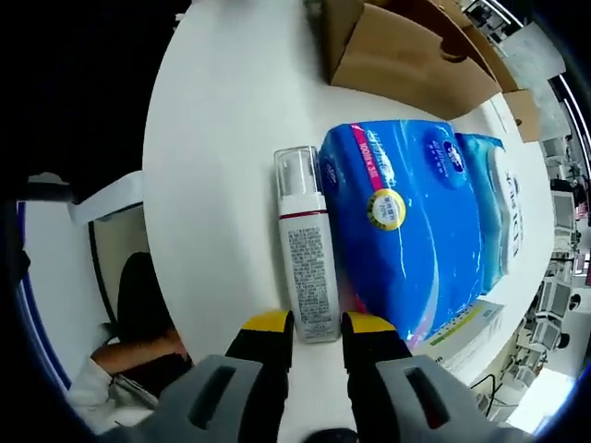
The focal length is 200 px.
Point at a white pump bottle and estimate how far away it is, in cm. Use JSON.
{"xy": [307, 245], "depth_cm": 10.4}
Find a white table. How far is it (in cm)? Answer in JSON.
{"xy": [222, 138], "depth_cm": 12.9}
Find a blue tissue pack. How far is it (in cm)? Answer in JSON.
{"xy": [420, 217], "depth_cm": 8.4}
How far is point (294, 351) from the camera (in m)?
0.131
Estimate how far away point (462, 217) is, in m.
0.090
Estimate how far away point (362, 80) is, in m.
0.131
